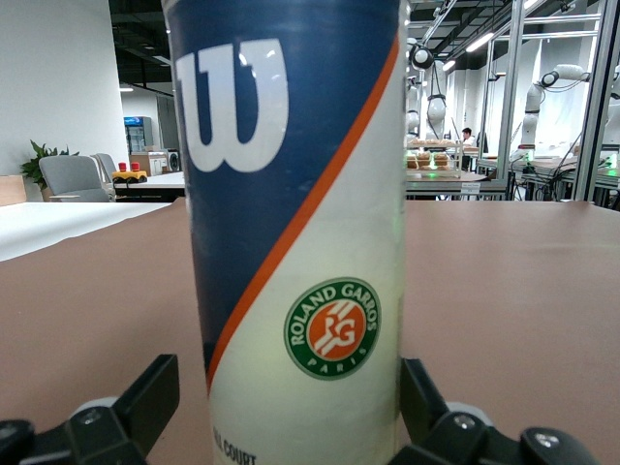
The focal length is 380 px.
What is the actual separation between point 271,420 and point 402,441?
13.3 centimetres

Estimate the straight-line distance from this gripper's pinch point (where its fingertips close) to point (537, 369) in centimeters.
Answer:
22.1

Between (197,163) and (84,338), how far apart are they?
1.041ft

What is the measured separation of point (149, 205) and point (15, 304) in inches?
29.18

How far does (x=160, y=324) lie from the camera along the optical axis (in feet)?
1.22

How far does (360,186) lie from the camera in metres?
0.10

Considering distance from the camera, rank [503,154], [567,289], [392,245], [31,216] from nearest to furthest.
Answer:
[392,245] < [567,289] < [31,216] < [503,154]

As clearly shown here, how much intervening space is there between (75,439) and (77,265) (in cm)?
54.5

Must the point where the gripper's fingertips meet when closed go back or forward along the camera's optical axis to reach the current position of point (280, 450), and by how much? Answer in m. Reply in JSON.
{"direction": "back", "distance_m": 0.042}

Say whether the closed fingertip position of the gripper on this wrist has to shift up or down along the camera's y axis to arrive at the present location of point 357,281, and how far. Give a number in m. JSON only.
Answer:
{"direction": "up", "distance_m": 0.049}

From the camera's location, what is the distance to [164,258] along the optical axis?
58.7 centimetres

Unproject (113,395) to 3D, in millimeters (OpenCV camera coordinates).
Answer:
(-141, 112, 263)

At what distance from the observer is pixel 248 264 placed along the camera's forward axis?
4.25 inches

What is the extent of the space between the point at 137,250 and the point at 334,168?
616 mm

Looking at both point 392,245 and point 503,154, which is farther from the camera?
point 503,154

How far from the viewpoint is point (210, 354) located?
0.13 meters

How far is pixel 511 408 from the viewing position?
0.24 metres

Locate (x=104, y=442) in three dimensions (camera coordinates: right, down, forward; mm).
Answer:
(-52, 51, 92)

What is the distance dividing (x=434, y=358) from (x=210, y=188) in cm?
26.0

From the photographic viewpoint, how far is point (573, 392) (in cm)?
25.8

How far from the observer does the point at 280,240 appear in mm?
104

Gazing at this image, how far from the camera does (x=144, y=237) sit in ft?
2.39

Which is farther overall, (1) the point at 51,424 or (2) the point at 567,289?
(2) the point at 567,289

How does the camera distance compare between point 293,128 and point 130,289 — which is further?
point 130,289

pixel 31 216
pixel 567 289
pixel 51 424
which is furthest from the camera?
pixel 31 216

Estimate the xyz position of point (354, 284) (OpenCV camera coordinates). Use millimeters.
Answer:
(12, 14, 112)

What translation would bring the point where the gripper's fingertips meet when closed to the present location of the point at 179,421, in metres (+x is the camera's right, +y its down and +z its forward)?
(-0.075, 0.056, 0.073)
